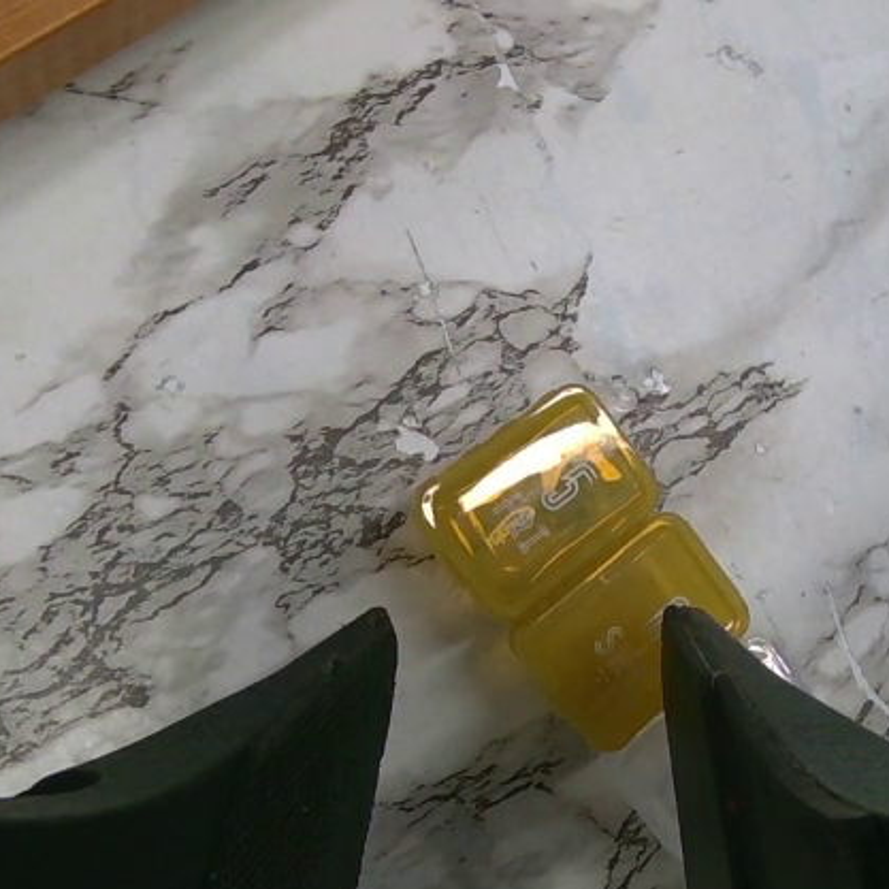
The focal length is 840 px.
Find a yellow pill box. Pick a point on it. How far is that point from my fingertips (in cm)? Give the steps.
Where the fingertips would meet: pixel (527, 627), depth ≈ 14.9 cm
Yellow pill box: pixel (544, 523), depth ≈ 14.7 cm
Forward = object depth − fingertip depth = 14.7 − 14.9 = -0.2 cm
Right of the fingertips ≈ 0.3 cm
Down from the fingertips ≈ -1.8 cm
Straight-line distance = √(forward² + right² + down²) = √((-0.2)² + 0.3² + (-1.8)²) = 1.8 cm
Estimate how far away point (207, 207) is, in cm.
16.0
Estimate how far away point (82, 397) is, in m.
0.15
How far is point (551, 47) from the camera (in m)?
0.19
